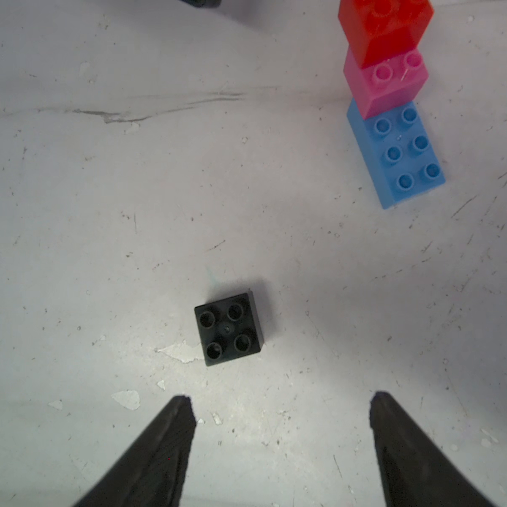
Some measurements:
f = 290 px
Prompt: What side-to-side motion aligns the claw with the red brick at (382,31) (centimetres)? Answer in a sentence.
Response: The side offset from the fingertips to the red brick at (382,31) works out to 4.7 centimetres right.

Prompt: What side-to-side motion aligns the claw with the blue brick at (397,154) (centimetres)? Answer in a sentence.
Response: The side offset from the fingertips to the blue brick at (397,154) works out to 6.7 centimetres right.

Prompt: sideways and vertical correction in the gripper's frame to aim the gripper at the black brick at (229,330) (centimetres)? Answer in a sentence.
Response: In the gripper's frame, pointing the fingers straight at the black brick at (229,330) calls for a shift of 2.8 centimetres left and 2.2 centimetres down.

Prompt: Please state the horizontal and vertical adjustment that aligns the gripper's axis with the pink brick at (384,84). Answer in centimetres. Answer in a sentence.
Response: To line the gripper up with the pink brick at (384,84) in its own frame, it should move 5.2 centimetres right and 9.3 centimetres up.

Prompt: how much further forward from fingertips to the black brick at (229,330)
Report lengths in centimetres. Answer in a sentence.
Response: Ignoring sideways offset, the black brick at (229,330) is ahead of the fingertips along the tool axis by 6.1 centimetres.

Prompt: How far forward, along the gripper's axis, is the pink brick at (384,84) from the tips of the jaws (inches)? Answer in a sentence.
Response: The approach-axis offset between the TCP and the pink brick at (384,84) is 4.0 inches.

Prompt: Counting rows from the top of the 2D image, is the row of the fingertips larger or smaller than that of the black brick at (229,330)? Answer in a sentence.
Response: The row number is larger for the fingertips.

